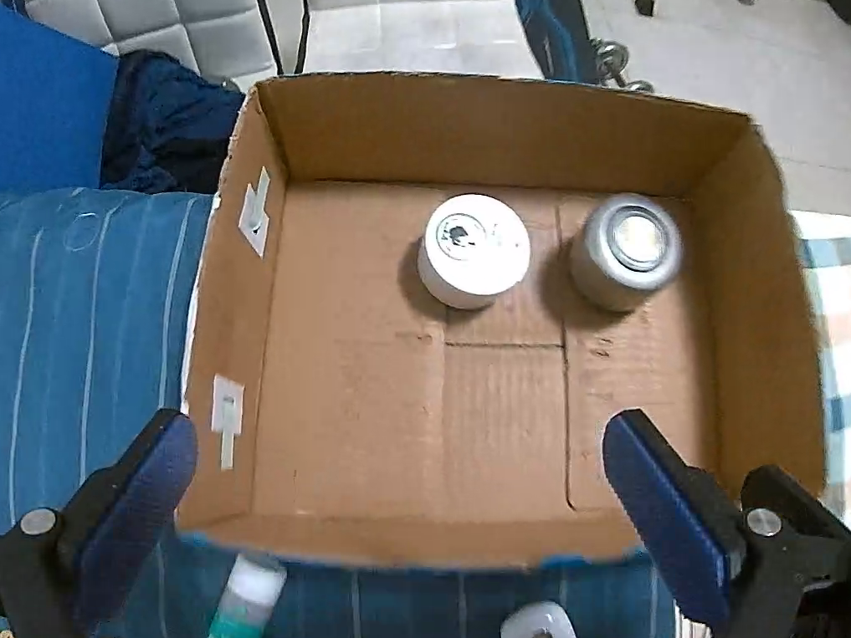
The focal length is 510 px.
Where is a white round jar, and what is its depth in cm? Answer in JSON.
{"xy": [473, 250], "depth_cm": 30.3}
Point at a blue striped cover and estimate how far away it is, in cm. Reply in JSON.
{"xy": [1, 334], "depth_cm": 30.6}
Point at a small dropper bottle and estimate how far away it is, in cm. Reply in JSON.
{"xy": [235, 635], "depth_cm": 23.1}
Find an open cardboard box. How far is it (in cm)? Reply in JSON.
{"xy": [761, 283], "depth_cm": 26.4}
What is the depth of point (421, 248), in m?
0.317
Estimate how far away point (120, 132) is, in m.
0.647
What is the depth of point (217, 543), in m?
0.182
